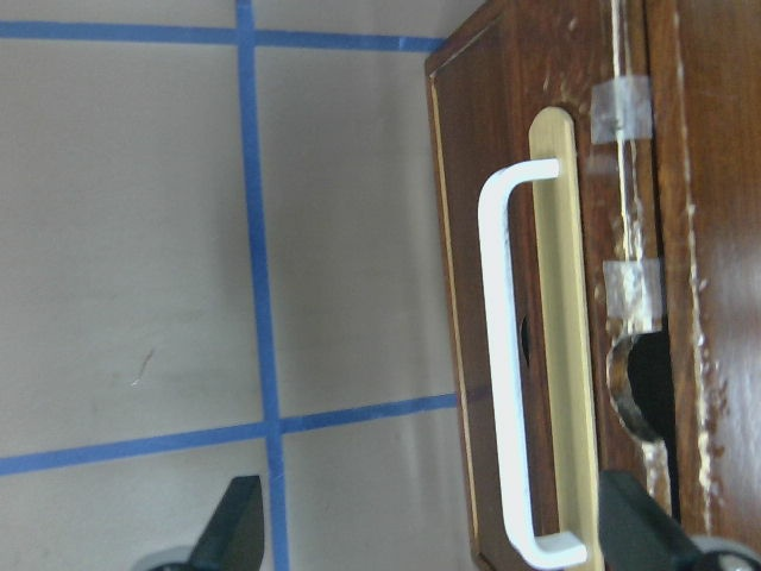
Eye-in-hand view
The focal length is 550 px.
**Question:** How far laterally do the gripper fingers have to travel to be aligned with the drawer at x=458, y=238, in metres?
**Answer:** 0.034 metres to the right

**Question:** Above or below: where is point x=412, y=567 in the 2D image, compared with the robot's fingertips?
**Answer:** below

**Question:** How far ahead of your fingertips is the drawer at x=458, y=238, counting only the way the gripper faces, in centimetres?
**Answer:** 20.2 centimetres

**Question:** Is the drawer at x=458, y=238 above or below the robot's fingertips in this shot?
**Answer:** above

